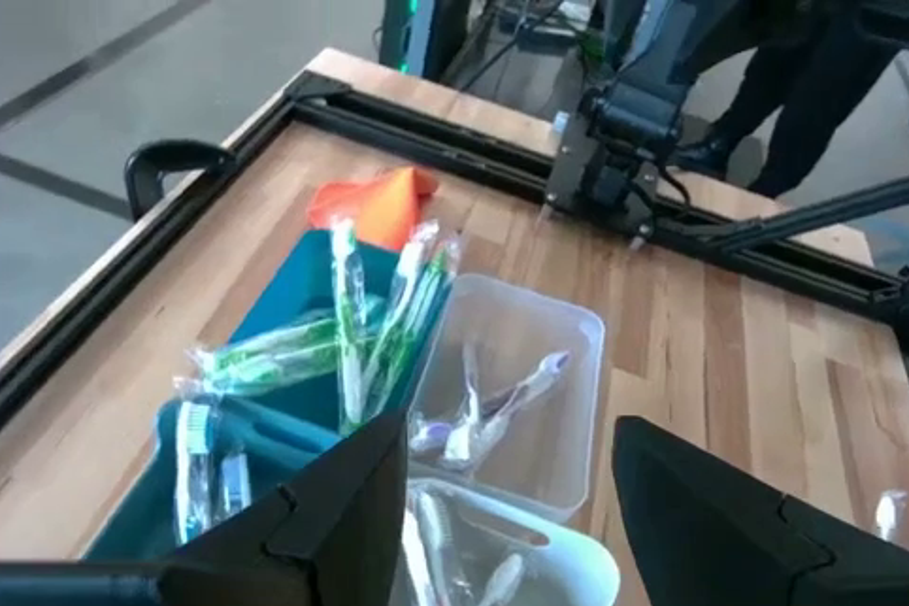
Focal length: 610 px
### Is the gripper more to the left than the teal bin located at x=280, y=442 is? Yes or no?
No

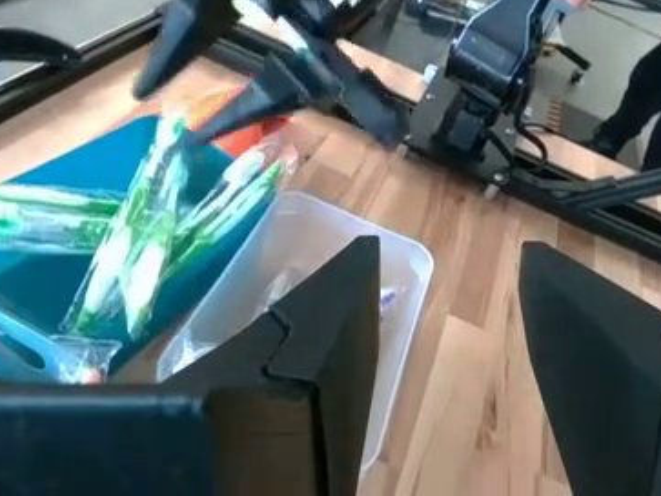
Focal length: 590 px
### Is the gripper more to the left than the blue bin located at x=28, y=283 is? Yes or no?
No

